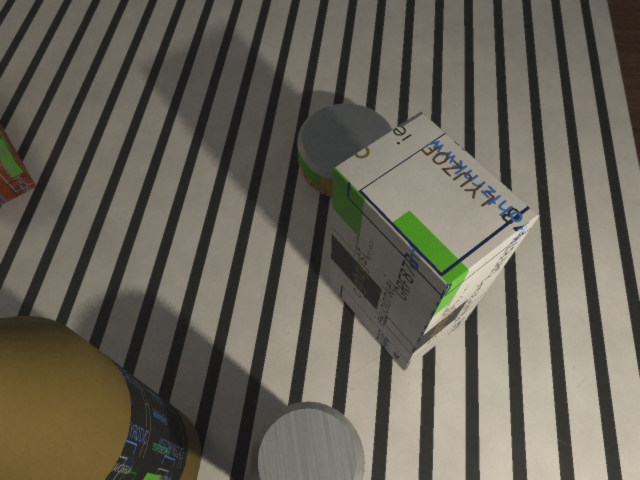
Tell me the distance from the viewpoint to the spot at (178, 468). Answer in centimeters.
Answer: Estimated at 31.3 centimeters.
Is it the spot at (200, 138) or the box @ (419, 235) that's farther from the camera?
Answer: The spot at (200, 138), I'd say.
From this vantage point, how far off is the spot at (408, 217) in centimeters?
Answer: Close to 26.8 centimeters.
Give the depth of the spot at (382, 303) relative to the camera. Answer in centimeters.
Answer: I'd estimate 34.4 centimeters.
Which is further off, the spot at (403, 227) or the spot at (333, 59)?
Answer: The spot at (333, 59) is more distant.
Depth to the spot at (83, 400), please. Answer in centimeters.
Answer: It's about 19.5 centimeters away.
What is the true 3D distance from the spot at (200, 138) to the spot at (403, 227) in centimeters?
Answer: Close to 29.3 centimeters.
